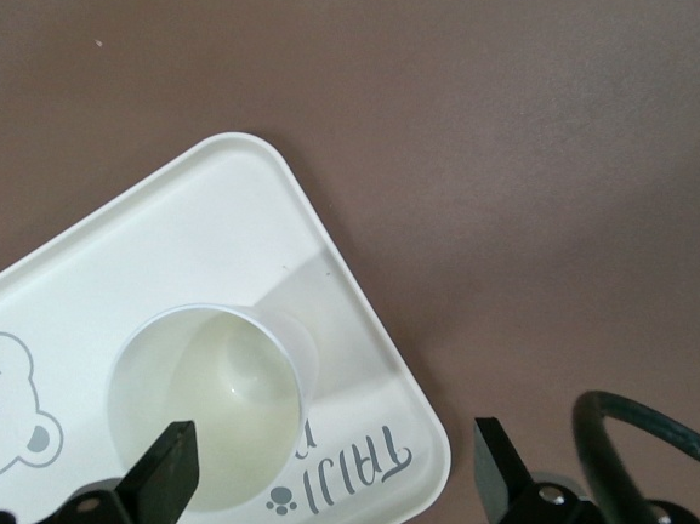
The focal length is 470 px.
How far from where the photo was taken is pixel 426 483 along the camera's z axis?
24.1cm

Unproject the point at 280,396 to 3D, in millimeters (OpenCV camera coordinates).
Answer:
(-36, 70, 249)

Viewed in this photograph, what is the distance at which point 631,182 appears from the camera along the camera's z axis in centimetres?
23.4

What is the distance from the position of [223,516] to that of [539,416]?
0.179 m

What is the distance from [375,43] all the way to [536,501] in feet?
0.748

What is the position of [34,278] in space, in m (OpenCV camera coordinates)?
(-0.181, 0.009, 0.273)

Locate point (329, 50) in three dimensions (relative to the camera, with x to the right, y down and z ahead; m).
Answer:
(-0.011, -0.115, 0.253)

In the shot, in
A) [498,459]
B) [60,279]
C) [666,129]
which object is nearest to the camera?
[498,459]

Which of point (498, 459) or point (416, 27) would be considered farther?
point (416, 27)

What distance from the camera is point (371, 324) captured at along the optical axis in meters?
0.248

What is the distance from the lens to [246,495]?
17.8cm

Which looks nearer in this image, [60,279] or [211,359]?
[211,359]

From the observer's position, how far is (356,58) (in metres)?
0.251

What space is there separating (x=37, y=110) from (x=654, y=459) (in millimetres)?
387

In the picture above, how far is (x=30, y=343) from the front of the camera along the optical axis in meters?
0.275

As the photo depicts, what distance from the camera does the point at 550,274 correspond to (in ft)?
0.786

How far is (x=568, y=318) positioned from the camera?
0.782ft

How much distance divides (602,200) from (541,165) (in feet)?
0.117

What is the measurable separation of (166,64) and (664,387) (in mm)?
318

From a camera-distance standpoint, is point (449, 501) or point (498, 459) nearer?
point (498, 459)

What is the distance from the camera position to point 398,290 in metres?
0.250

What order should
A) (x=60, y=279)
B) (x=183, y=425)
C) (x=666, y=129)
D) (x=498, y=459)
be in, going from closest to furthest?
(x=498, y=459), (x=183, y=425), (x=666, y=129), (x=60, y=279)

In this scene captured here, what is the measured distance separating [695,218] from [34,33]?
377mm
